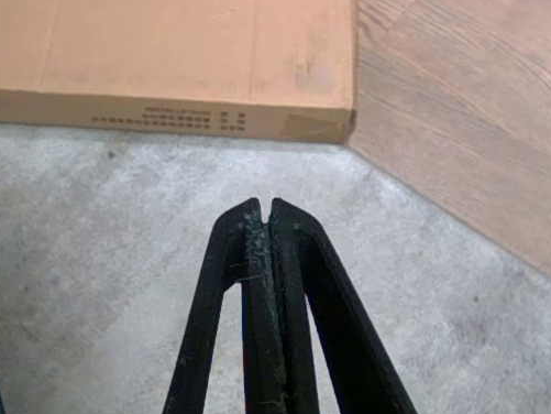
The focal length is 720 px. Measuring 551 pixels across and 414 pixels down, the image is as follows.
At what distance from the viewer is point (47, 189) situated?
0.855 metres

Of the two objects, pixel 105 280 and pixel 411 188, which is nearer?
pixel 105 280

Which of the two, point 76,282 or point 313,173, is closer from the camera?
point 76,282

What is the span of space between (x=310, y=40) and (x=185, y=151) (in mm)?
203

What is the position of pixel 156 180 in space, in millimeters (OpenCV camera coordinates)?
(-145, -32, 873)

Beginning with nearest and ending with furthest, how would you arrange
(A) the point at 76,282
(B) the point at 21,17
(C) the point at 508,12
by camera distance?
(A) the point at 76,282 < (B) the point at 21,17 < (C) the point at 508,12

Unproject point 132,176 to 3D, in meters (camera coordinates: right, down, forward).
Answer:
(-0.175, -0.036, 0.872)

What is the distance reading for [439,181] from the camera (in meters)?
0.902

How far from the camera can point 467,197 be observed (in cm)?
89.3

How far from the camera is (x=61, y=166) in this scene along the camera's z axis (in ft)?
2.860

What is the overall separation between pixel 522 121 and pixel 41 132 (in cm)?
60.9

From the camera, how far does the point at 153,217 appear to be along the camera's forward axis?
849 millimetres

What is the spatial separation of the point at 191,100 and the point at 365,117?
0.762 ft

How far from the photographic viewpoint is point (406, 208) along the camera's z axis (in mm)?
879

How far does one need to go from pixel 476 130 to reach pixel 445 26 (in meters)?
0.168

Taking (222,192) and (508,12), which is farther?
(508,12)

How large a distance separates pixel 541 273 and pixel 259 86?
1.280ft

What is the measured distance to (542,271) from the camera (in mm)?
852

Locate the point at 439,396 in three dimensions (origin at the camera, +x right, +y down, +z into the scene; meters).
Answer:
(0.172, 0.202, 0.768)

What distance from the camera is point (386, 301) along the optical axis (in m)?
0.818

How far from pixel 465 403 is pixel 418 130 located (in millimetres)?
347

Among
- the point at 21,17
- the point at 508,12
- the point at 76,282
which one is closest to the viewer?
the point at 76,282

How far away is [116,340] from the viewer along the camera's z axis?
0.773 metres
